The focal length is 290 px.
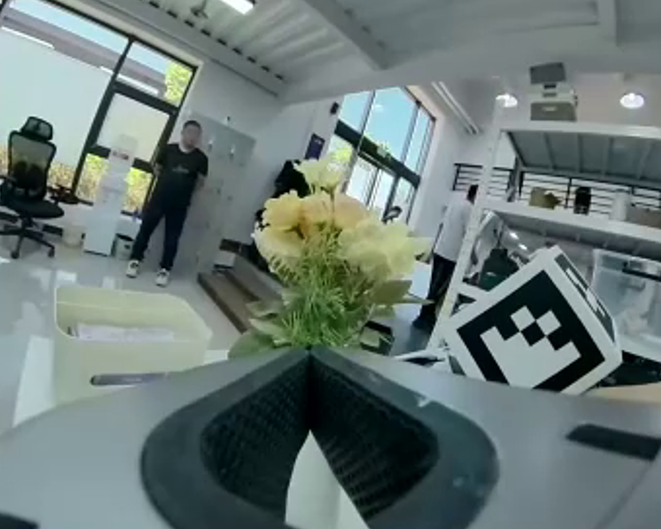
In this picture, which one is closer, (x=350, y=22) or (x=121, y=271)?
(x=350, y=22)

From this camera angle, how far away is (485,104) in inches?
237.50

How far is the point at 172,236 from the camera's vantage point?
2.580 meters

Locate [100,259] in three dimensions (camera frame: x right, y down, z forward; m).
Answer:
(-2.301, 0.040, 2.468)

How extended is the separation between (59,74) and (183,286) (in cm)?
288.9

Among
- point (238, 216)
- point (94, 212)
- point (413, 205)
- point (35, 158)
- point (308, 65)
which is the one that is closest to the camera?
point (35, 158)

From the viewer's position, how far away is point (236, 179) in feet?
10.715

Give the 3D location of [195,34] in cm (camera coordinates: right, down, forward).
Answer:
(-162.1, -274.4, 261.6)

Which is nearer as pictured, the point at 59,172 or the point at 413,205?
the point at 59,172

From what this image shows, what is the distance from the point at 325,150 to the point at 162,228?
2.958 m

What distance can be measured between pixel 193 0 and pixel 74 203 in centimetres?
259.3

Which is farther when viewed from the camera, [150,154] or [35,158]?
[150,154]

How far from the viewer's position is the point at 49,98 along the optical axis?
6.858 feet

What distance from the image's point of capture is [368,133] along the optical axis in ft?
17.500

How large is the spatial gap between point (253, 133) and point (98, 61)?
7.358 feet

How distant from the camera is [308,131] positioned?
4.279 m

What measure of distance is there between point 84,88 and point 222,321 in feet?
10.302

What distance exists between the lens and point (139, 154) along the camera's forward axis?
119.52 inches

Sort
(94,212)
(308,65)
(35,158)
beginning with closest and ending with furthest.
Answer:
1. (35,158)
2. (94,212)
3. (308,65)

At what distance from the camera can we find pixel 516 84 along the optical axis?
489.8cm

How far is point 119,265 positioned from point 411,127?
6166 mm

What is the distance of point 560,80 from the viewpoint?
47.42 inches

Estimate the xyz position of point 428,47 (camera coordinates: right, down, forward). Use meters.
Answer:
(0.940, -1.905, 2.141)
